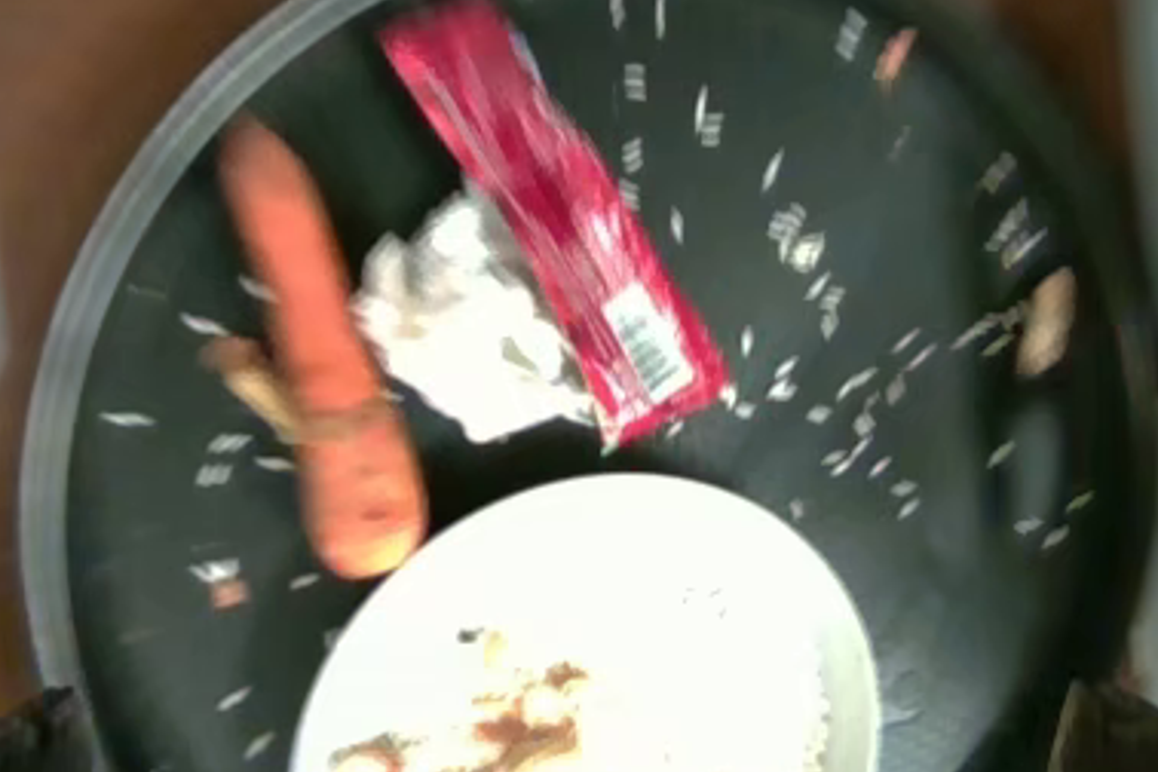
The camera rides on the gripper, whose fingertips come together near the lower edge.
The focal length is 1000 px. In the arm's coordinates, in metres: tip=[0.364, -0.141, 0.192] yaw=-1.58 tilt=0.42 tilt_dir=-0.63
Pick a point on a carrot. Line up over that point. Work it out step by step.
Carrot: at (353, 445)
Spot straight below the gripper: (408, 426)
Offset right in the picture ≈ -0.015 m
Offset up in the picture ≈ -0.004 m
Picture right, in the arm's axes = (cos(yaw), sin(yaw)) = (cos(-1.58), sin(-1.58)) = (-0.009, -1.000)
Picture up, in the arm's axes = (-sin(yaw), cos(yaw)) = (1.000, -0.009)
Move = offset right × picture right + offset up × picture up = -0.015 × (-0.009, -1.000) + (-0.004) × (1.000, -0.009) = (-0.004, 0.015) m
New position = tip + move = (0.364, -0.141) + (-0.004, 0.015) = (0.360, -0.126) m
Distance to move = √((-0.004)² + 0.015²) = 0.016 m
Lined up to begin with (within 0.02 m)? 0.016 < 0.02, so yes
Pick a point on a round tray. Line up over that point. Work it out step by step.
Round tray: at (981, 522)
Spot straight below the gripper: (408, 426)
Offset right in the picture ≈ 0.202 m
Offset up in the picture ≈ -0.043 m
Picture right, in the arm's axes = (cos(yaw), sin(yaw)) = (cos(-1.58), sin(-1.58)) = (-0.009, -1.000)
Picture up, in the arm's axes = (-sin(yaw), cos(yaw)) = (1.000, -0.009)
Move = offset right × picture right + offset up × picture up = 0.202 × (-0.009, -1.000) + (-0.043) × (1.000, -0.009) = (-0.045, -0.202) m
New position = tip + move = (0.364, -0.141) + (-0.045, -0.202) = (0.319, -0.343) m
Distance to move = √((-0.045)² + (-0.202)²) = 0.207 m
Lined up to begin with (within 0.02 m)? 0.207 ≥ 0.02, so no
